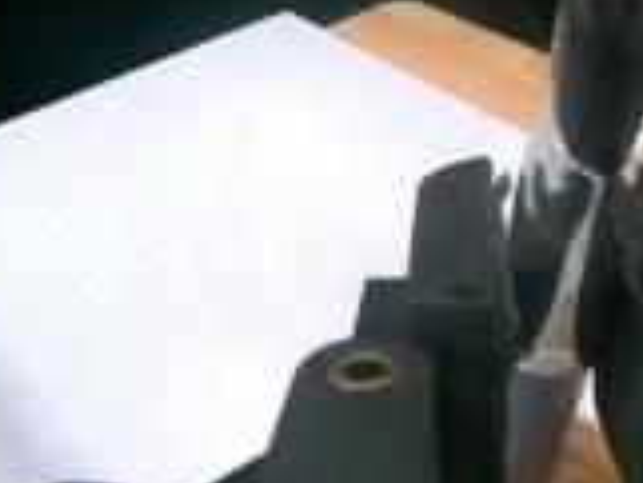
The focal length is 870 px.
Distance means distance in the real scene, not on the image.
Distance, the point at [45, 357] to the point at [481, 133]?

roughly 0.236 m

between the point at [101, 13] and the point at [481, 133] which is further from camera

The point at [101, 13] lies farther out.

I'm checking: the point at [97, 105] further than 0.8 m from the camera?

no

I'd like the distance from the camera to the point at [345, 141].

That's 0.474 m.

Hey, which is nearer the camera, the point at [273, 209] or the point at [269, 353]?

Going with the point at [269, 353].

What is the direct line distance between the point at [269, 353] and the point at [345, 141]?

Looks like 0.155 m.

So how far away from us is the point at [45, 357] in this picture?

The point at [45, 357] sits about 0.377 m away.

